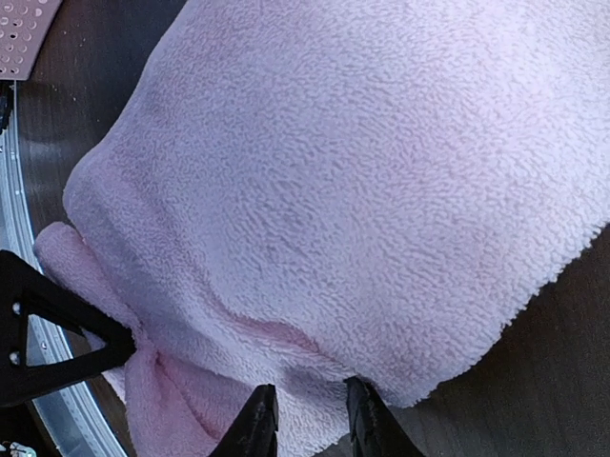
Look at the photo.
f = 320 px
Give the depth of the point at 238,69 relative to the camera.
Maybe 4.0 inches.

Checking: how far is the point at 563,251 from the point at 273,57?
About 4.2 inches.

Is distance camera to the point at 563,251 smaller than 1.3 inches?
No

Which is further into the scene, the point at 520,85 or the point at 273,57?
the point at 273,57

